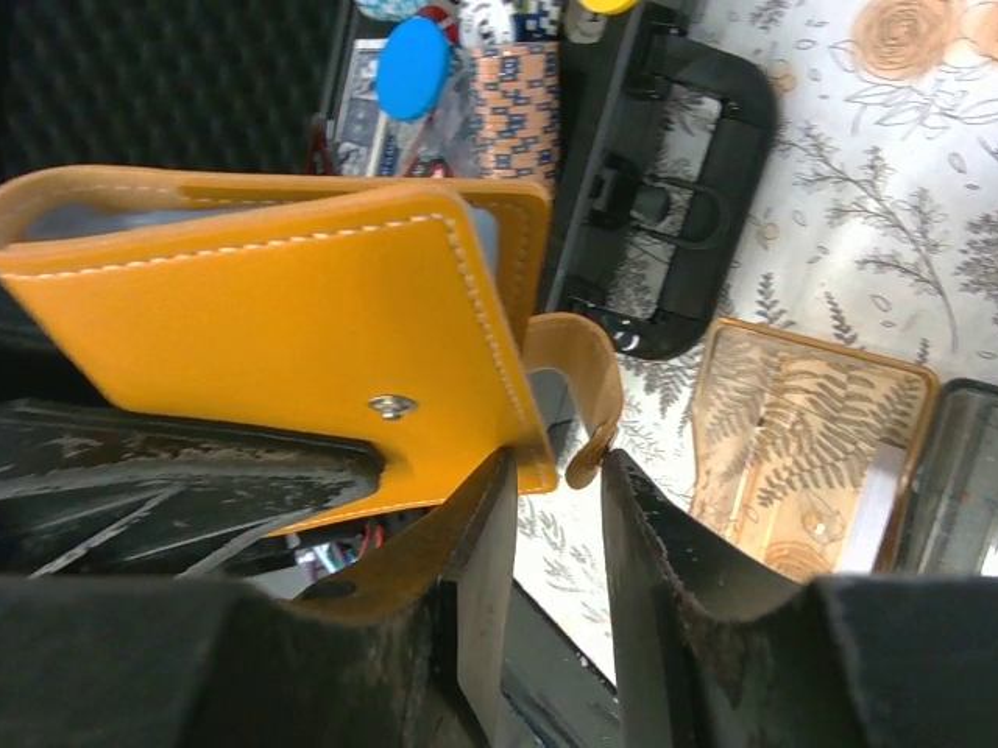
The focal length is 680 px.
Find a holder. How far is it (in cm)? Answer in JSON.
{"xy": [268, 304], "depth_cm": 9.5}
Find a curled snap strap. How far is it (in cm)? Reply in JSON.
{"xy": [591, 390], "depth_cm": 14.2}
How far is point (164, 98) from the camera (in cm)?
42.0
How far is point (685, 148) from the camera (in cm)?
32.9
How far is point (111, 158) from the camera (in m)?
0.425
